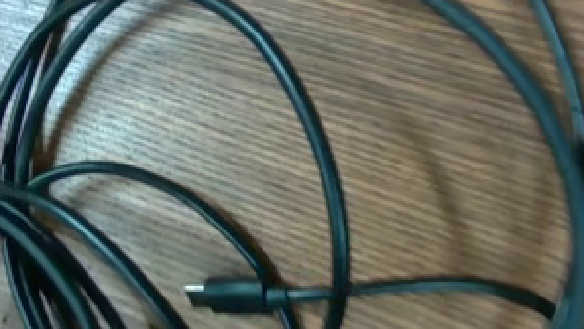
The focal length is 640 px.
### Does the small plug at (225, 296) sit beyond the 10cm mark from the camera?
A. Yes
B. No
A

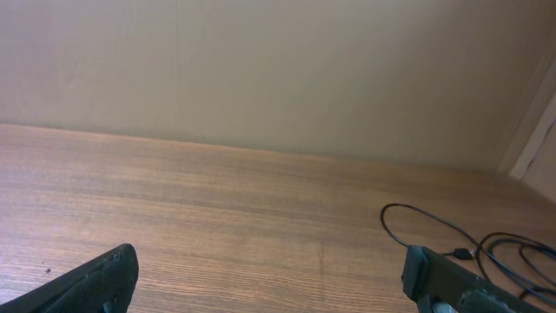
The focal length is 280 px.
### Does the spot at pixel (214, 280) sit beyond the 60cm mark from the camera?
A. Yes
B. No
B

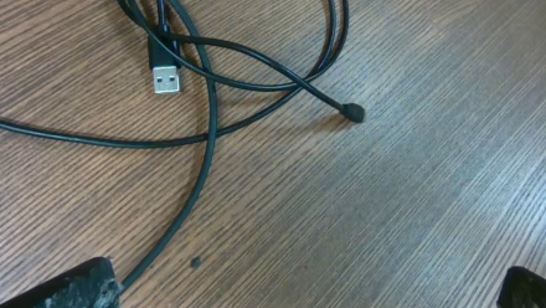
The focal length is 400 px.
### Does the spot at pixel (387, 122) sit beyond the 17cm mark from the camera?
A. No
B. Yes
B

